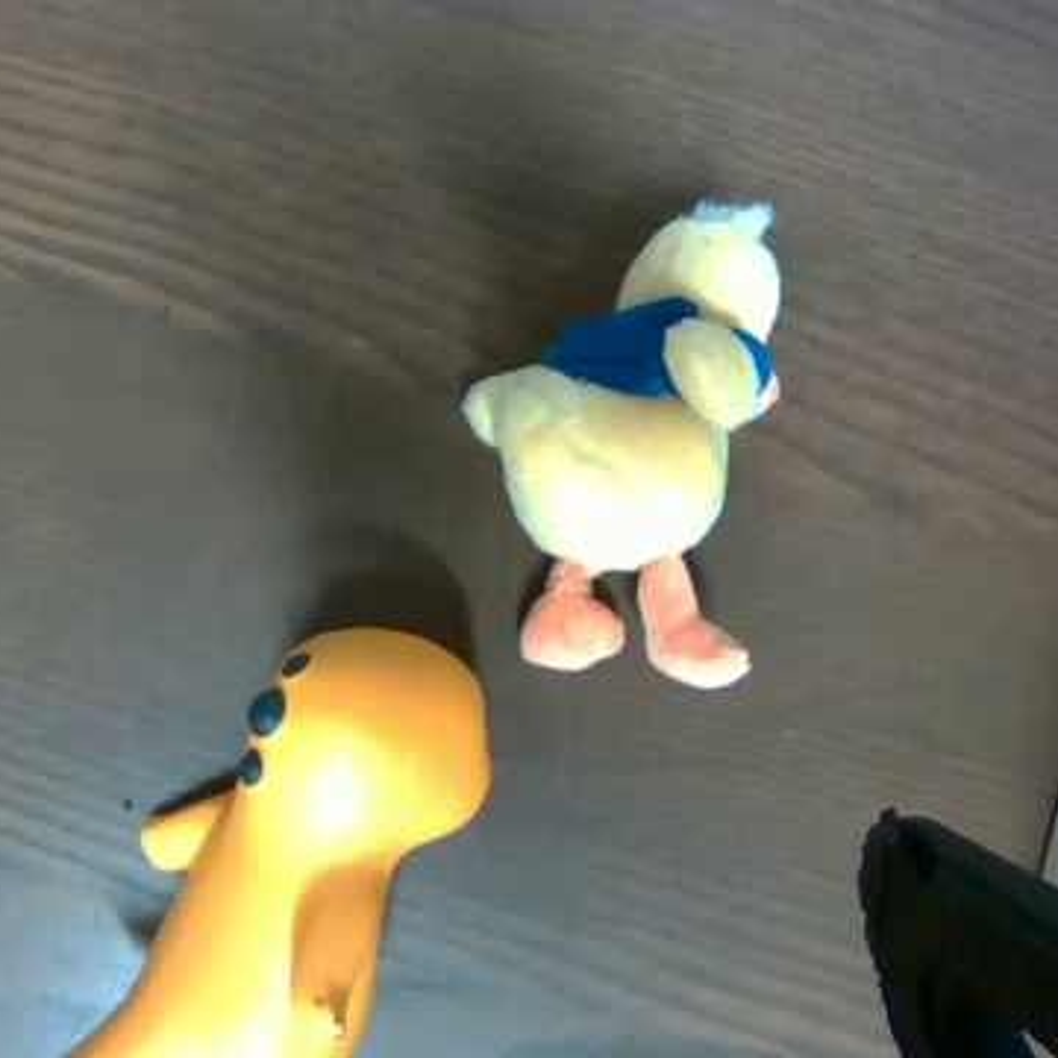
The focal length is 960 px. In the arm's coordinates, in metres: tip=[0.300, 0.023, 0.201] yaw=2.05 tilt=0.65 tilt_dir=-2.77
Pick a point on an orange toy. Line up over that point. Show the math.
Orange toy: at (362, 777)
Where the gripper would land: (355, 772)
Offset right in the picture ≈ 0.001 m
Offset up in the picture ≈ -0.002 m
Picture right, in the arm's axes = (cos(yaw), sin(yaw)) = (cos(2.05), sin(2.05)) = (-0.461, 0.887)
Picture up, in the arm's axes = (-sin(yaw), cos(yaw)) = (-0.887, -0.461)
Move = offset right × picture right + offset up × picture up = 0.001 × (-0.461, 0.887) + (-0.002) × (-0.887, -0.461) = (0.001, 0.002) m
Goal = tip + move = (0.300, 0.023) + (0.001, 0.002) = (0.301, 0.025) m
Distance to move = √(0.001² + 0.002²) = 0.002 m
Lined up before the move (within 0.02 m)? 0.002 < 0.02, so yes
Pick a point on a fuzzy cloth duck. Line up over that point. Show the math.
Fuzzy cloth duck: at (606, 421)
Where the gripper would land: (355, 772)
Offset right in the picture ≈ 0.066 m
Offset up in the picture ≈ 0.093 m
Picture right, in the arm's axes = (cos(yaw), sin(yaw)) = (cos(2.05), sin(2.05)) = (-0.461, 0.887)
Picture up, in the arm's axes = (-sin(yaw), cos(yaw)) = (-0.887, -0.461)
Move = offset right × picture right + offset up × picture up = 0.066 × (-0.461, 0.887) + 0.093 × (-0.887, -0.461) = (-0.113, 0.016) m
Goal = tip + move = (0.300, 0.023) + (-0.113, 0.016) = (0.187, 0.039) m
Distance to move = √((-0.113)² + 0.016²) = 0.114 m
Lined up before the move (within 0.02 m)? 0.114 ≥ 0.02, so no
